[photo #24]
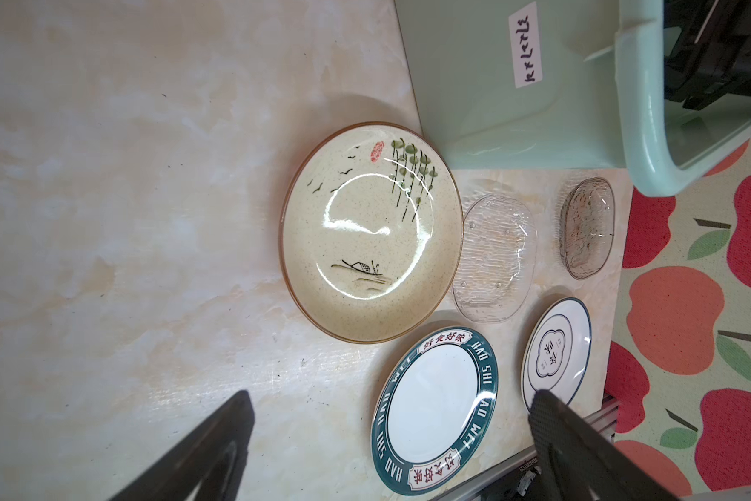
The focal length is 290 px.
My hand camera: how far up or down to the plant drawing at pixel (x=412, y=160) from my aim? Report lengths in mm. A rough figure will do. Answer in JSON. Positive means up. {"up_mm": 29}
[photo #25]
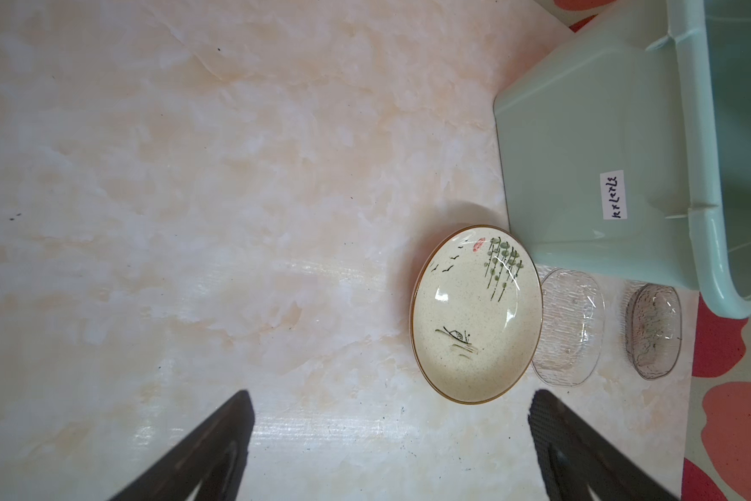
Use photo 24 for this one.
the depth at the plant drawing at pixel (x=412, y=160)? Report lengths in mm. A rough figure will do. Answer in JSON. {"answer_mm": 273}
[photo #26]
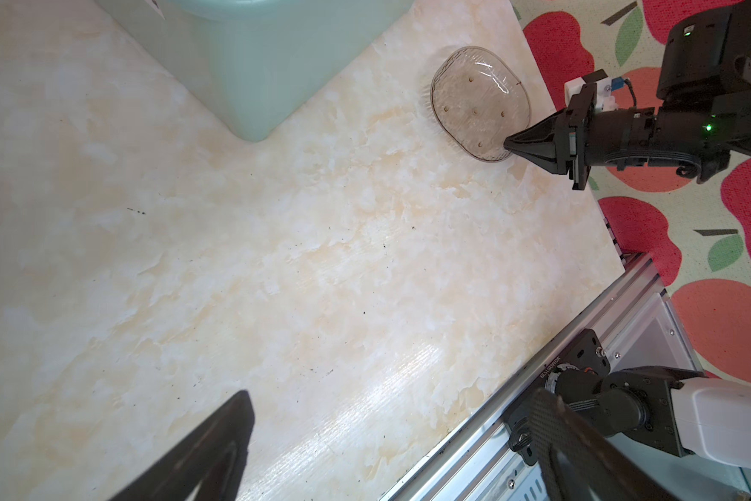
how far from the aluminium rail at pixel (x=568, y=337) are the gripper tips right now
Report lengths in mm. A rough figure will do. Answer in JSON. {"answer_mm": 428}
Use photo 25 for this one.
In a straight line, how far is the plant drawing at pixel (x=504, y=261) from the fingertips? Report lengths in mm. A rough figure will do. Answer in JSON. {"answer_mm": 288}
